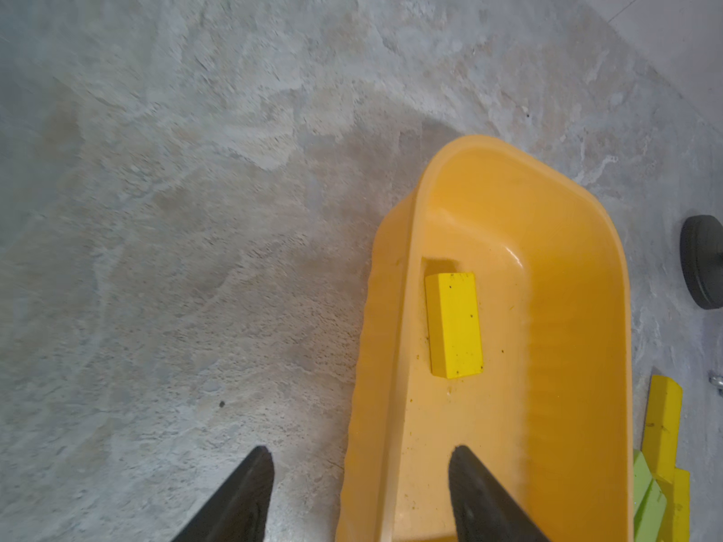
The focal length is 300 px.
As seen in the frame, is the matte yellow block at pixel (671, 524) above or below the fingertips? In the frame, the matte yellow block at pixel (671, 524) is below the fingertips.
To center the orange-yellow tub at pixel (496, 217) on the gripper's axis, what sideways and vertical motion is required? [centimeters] The gripper should go 9.3cm right and 3.1cm up.
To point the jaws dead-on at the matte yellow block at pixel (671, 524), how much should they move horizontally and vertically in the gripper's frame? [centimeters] The gripper should go 27.4cm right and 21.0cm down.
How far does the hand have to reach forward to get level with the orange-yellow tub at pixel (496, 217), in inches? Still 5.7in.
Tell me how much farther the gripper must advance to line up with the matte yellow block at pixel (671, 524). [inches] 3.4in along the approach axis.
